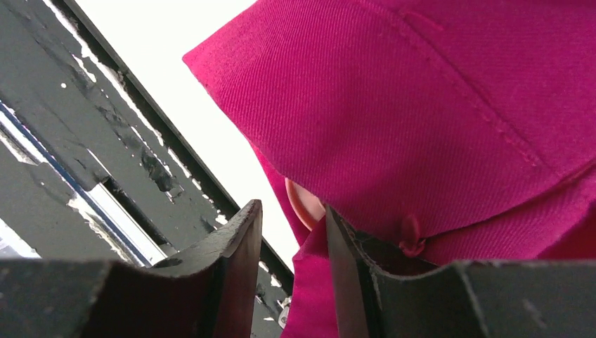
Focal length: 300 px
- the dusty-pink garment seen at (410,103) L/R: Right
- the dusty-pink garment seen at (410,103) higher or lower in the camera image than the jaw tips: Higher
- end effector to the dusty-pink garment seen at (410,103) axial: 0.008 m
